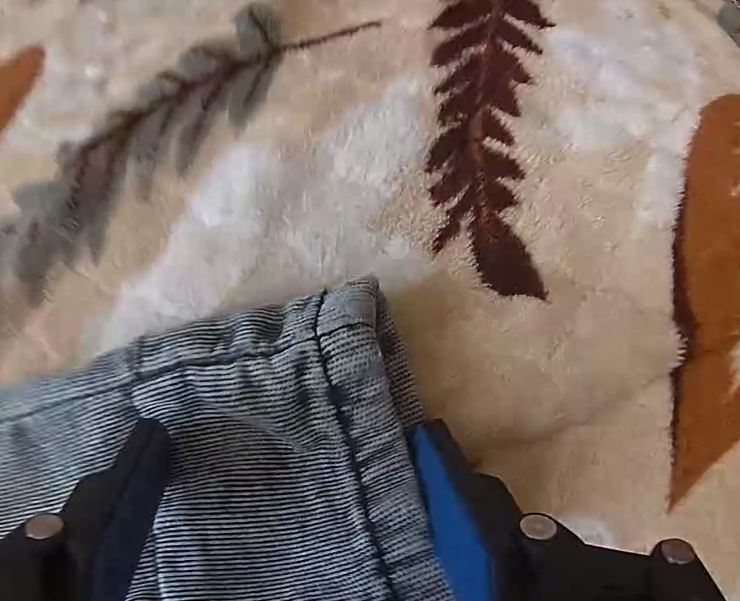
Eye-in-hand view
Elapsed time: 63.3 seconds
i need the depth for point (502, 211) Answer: 14.3 cm
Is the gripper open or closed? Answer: It is open.
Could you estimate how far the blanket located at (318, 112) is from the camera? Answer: 15.3 cm
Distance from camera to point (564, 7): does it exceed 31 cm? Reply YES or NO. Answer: NO
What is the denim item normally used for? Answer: It is normally worn as clothing.
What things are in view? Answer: Striped denim garment, leaf-patterned fuzzy fabric, gripper jaws
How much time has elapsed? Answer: The elapsed time is 63.3 seconds.
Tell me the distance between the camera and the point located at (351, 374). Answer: 11.6 cm
